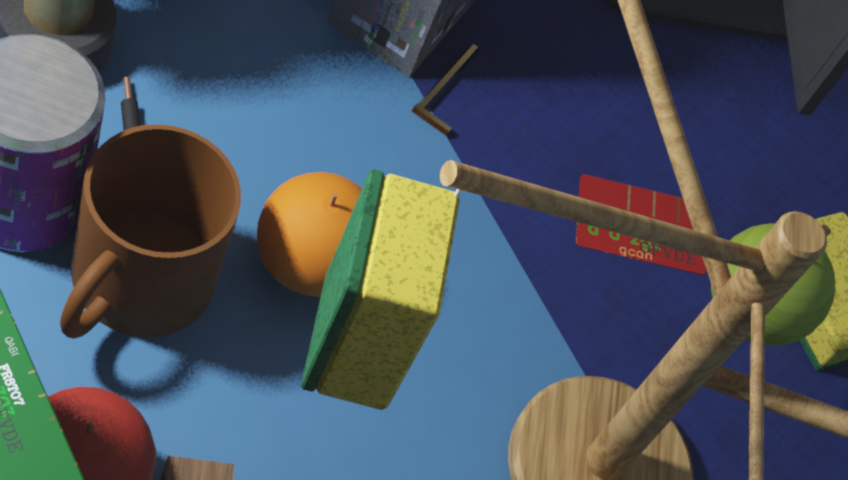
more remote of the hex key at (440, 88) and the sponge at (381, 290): the hex key
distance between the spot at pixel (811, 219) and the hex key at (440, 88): 37.0 centimetres
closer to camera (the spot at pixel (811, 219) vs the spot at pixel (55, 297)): the spot at pixel (811, 219)
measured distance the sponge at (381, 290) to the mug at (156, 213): 37.1 centimetres
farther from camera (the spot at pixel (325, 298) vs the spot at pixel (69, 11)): the spot at pixel (69, 11)
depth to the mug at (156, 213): 96.5 centimetres
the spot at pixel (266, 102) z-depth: 102.9 centimetres
